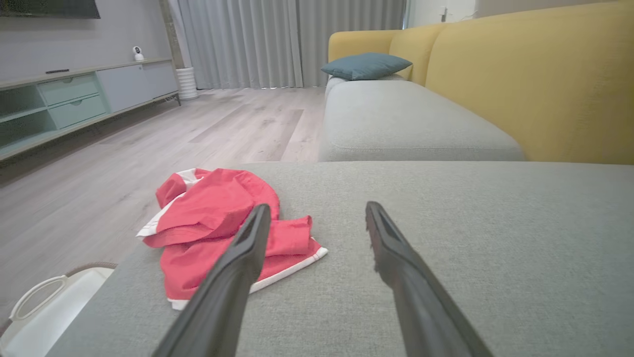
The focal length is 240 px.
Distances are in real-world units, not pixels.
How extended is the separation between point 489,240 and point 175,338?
0.321 meters

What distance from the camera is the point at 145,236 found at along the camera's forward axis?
29.2 cm

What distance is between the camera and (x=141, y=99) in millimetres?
2220

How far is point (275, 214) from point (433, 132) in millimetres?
566

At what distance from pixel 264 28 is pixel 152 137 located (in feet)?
7.847

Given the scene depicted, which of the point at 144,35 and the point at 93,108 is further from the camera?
the point at 144,35

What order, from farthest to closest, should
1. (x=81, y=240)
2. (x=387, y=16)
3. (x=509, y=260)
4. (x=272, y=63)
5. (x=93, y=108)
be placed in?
1. (x=272, y=63)
2. (x=387, y=16)
3. (x=93, y=108)
4. (x=81, y=240)
5. (x=509, y=260)

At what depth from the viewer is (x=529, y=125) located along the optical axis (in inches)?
26.18

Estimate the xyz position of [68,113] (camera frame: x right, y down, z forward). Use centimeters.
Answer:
(-170.8, -51.8, 157.0)

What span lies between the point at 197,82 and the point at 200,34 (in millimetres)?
669

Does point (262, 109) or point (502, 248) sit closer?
point (502, 248)

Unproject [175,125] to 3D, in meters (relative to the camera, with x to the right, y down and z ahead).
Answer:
(-1.255, -0.569, 2.117)

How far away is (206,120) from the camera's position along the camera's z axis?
7.209 ft

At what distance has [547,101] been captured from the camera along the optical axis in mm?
609

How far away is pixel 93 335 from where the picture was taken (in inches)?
8.55

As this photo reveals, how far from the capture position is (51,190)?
3.905ft

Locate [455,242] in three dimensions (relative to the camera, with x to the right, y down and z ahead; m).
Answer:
(0.158, 0.061, 0.274)

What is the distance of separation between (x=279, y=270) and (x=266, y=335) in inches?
2.37

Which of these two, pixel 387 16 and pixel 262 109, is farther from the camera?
pixel 387 16

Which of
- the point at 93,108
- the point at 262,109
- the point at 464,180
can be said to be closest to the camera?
the point at 464,180

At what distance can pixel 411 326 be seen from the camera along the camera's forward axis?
0.207ft

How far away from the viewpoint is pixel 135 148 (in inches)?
64.51
